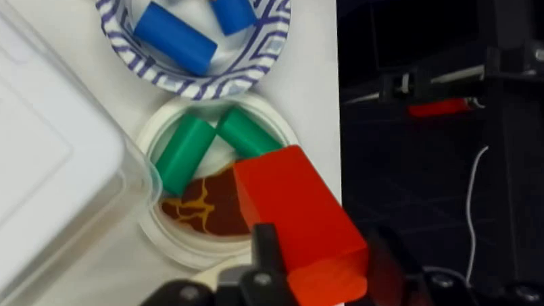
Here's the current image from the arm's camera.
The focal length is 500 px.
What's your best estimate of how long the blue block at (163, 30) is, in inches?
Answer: About 2.3 in.
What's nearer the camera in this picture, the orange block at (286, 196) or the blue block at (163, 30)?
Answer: The orange block.
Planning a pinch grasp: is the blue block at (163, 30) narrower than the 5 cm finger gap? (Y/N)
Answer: Y.
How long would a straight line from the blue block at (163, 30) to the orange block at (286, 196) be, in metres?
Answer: About 0.238 m.
